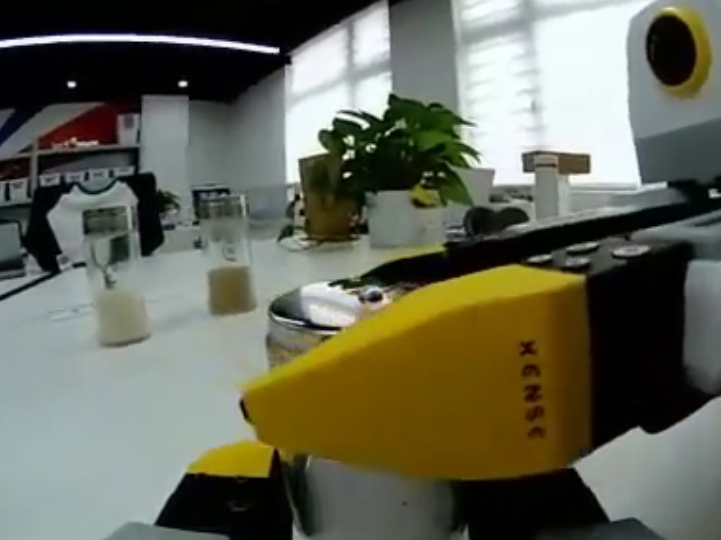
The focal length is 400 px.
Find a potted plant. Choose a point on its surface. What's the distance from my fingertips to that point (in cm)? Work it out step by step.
Where the fingertips would meet: at (374, 416), depth ≈ 12.4 cm
Potted plant: at (397, 161), depth ≈ 89.1 cm
Forward = object depth - fingertip depth = 89.1 - 12.4 = 76.7 cm
Right of the fingertips ≈ 3.6 cm
Down from the fingertips ≈ -28.5 cm
Total distance = √(forward² + right² + down²) = √(76.7² + 3.6² + (-28.5)²) = 81.9 cm
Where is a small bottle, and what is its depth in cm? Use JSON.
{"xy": [225, 210], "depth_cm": 38.5}
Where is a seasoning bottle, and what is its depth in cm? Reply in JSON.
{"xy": [112, 236], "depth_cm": 28.2}
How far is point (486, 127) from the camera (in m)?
2.504
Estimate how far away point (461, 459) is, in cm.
4.6
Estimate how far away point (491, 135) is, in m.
2.486
